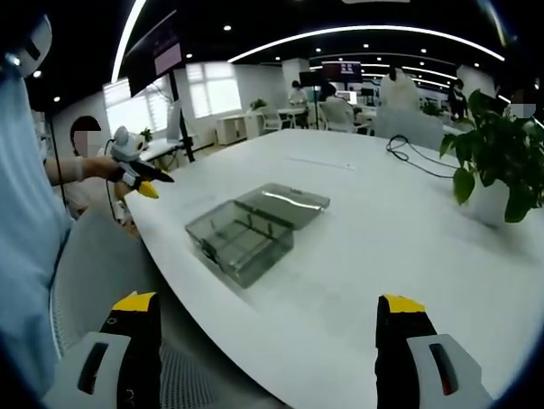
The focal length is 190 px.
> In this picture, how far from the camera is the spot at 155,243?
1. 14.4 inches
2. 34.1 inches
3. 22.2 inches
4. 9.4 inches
1
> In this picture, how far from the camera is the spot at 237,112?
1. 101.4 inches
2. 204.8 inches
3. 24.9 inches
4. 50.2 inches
2
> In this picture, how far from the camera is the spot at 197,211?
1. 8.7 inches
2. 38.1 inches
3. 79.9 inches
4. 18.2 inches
4
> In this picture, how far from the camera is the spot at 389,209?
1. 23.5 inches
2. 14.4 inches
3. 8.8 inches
2
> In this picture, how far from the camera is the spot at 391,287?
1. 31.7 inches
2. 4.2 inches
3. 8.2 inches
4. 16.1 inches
3
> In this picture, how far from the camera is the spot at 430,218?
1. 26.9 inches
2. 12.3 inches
2
